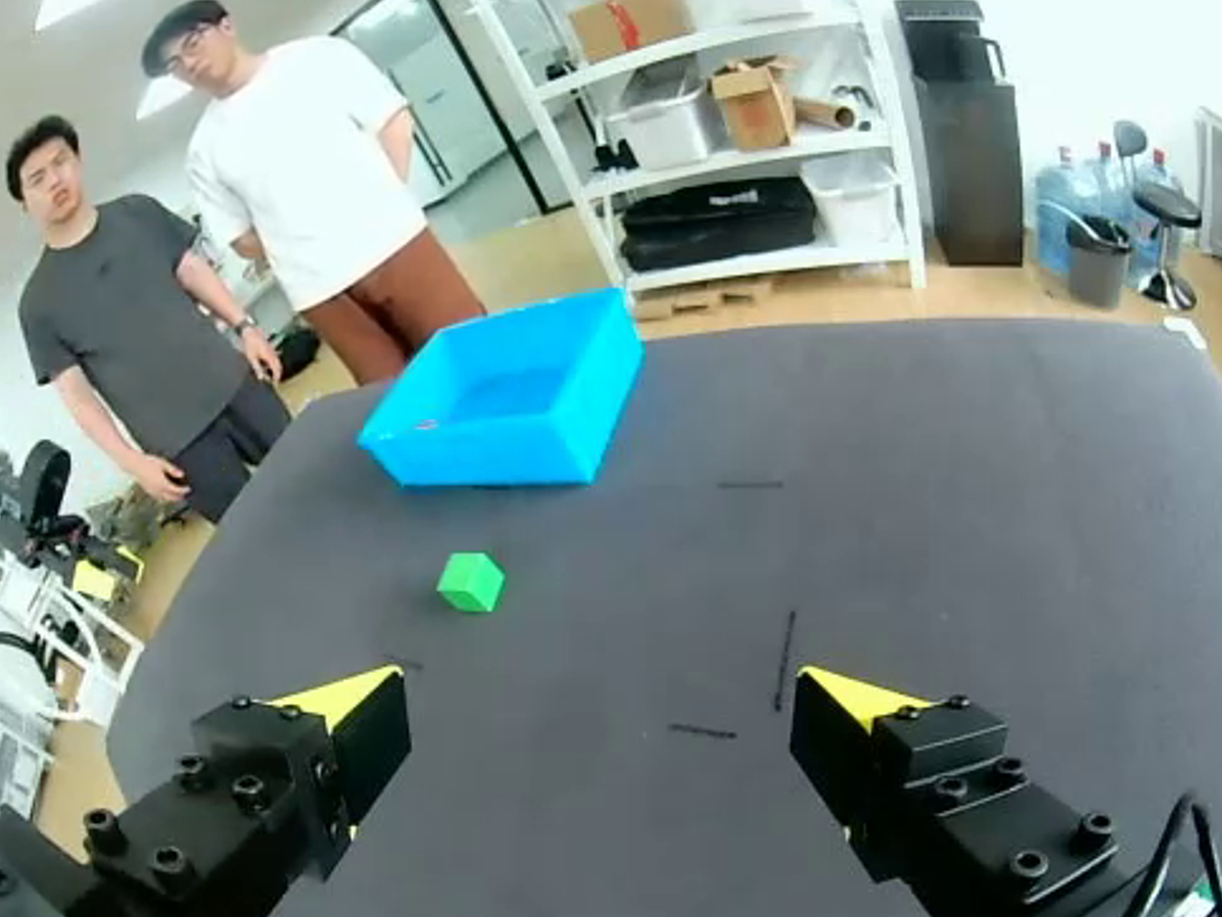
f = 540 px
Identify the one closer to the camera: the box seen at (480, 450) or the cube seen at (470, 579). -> cube
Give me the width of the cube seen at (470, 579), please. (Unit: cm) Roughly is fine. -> 4
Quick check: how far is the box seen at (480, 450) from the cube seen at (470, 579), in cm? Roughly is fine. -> 11
